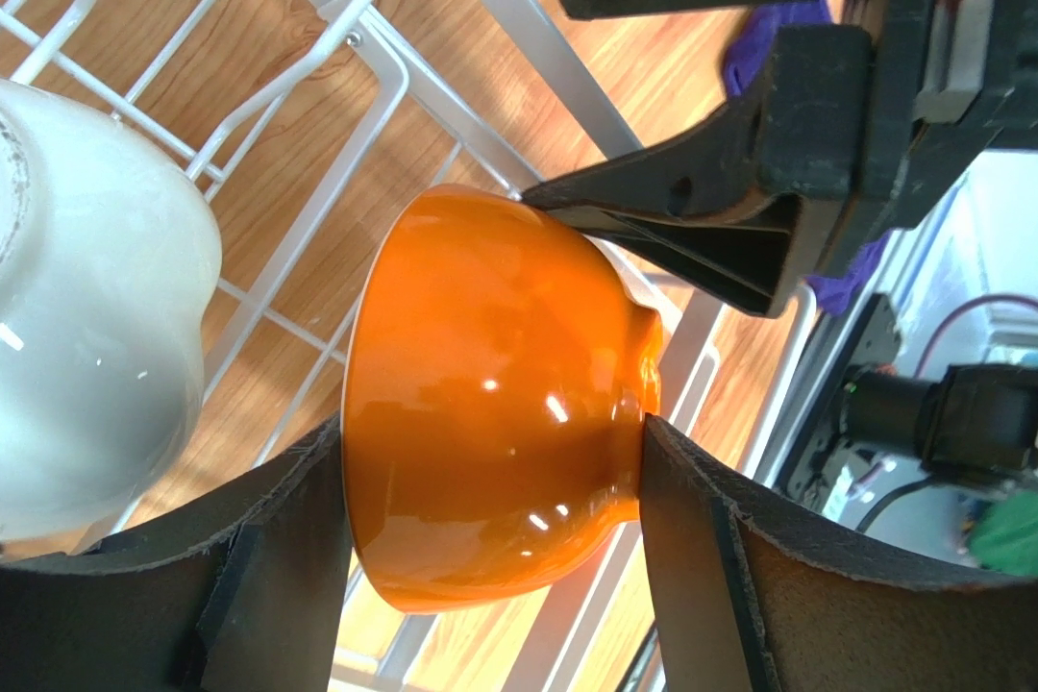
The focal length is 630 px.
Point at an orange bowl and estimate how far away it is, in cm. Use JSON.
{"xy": [502, 383], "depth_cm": 12.7}
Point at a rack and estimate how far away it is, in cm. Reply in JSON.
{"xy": [361, 32], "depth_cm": 16.2}
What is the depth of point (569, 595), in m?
0.197
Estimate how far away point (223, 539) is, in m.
0.075
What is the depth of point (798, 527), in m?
0.083
